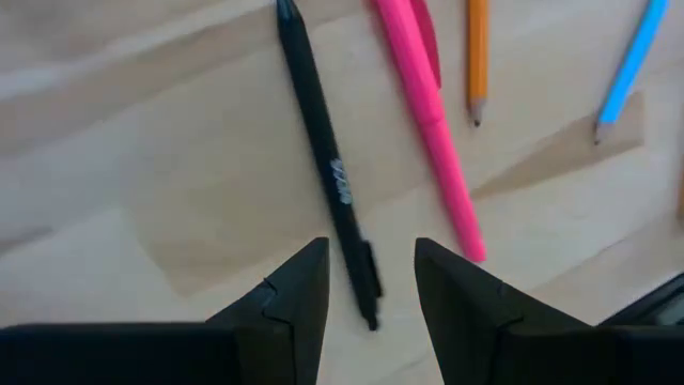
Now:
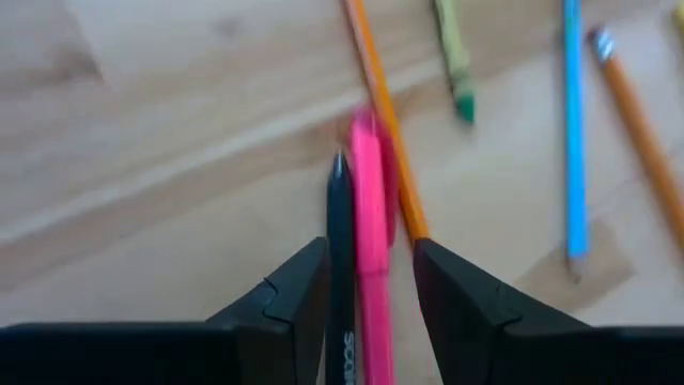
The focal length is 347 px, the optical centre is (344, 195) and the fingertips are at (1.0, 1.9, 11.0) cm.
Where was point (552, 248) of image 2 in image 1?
[585, 114]
